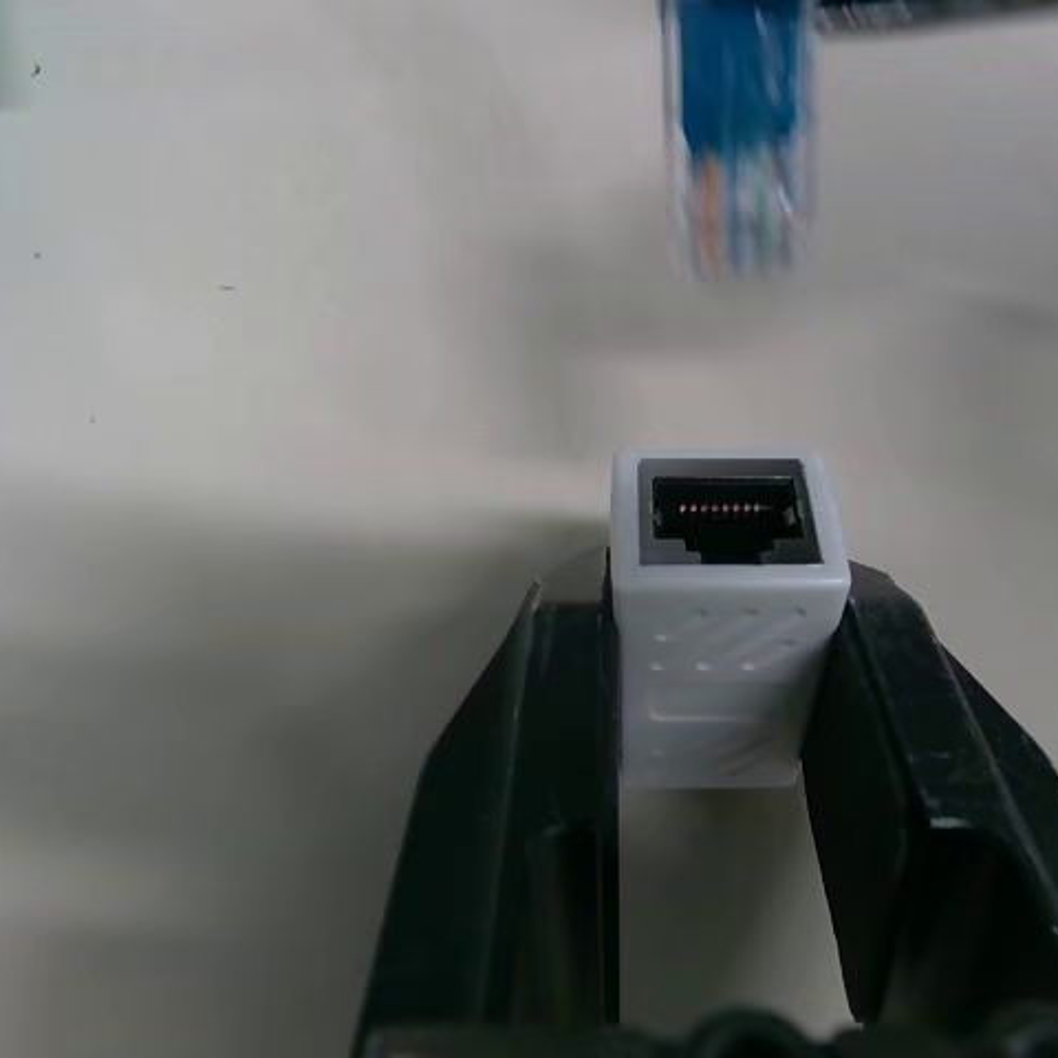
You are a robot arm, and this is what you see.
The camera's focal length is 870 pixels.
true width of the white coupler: 2 cm
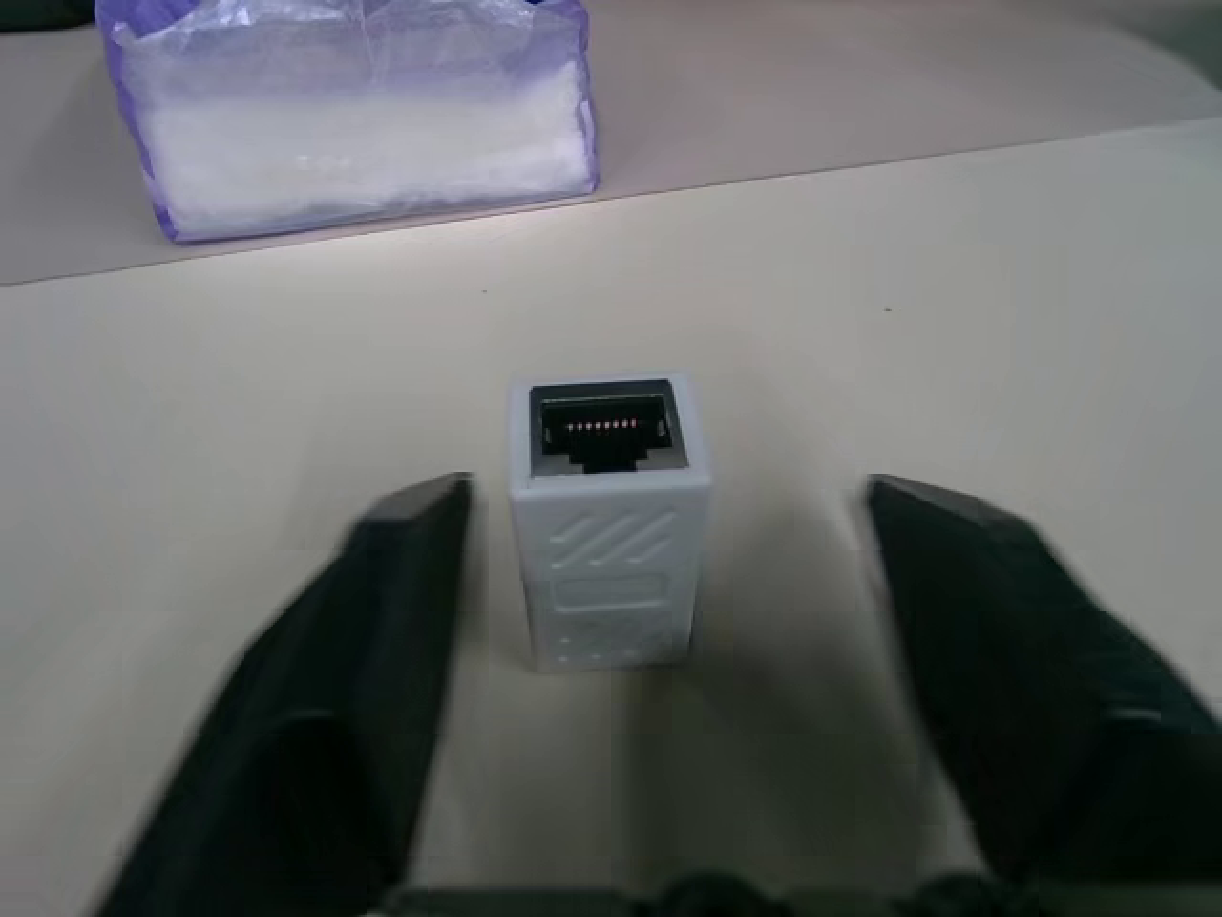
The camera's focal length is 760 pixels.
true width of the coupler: 2 cm
